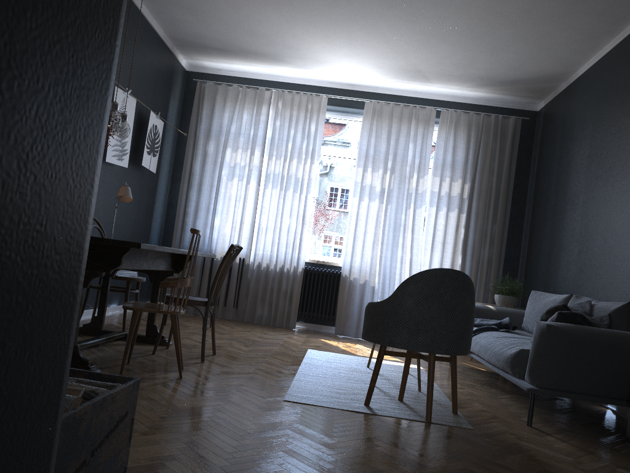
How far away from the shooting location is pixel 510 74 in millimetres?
5684

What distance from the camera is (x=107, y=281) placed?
13.6ft

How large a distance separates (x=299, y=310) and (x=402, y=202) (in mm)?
1733

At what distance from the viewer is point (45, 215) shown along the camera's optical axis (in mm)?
847

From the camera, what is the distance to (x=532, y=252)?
6.04 metres

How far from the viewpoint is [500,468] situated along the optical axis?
88.6 inches

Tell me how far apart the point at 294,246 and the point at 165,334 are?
2.13 m

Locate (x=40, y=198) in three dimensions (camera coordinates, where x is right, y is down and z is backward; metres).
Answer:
(-0.42, -0.07, -0.83)

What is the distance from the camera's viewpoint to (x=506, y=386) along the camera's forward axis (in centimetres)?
434

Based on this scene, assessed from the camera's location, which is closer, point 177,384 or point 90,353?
point 177,384

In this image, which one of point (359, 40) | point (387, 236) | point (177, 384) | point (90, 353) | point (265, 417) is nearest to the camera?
point (265, 417)

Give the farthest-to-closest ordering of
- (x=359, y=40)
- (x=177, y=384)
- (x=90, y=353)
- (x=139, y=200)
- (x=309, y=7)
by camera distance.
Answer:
(x=139, y=200), (x=359, y=40), (x=309, y=7), (x=90, y=353), (x=177, y=384)

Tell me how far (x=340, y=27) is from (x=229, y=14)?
3.47 ft

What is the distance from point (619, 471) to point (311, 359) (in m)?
2.36

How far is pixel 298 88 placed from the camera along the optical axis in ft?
21.9

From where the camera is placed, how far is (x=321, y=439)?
7.58 feet

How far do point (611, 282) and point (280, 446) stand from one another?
3183 millimetres

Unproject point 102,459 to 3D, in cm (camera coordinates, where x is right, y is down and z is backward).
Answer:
(-54, 54, -138)

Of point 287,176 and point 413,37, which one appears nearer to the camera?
point 413,37

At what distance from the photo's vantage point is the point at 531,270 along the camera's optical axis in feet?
19.7

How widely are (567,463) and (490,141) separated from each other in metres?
4.52

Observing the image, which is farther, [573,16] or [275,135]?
[275,135]

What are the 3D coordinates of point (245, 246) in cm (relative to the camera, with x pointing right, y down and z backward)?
(-82, 2, -646)
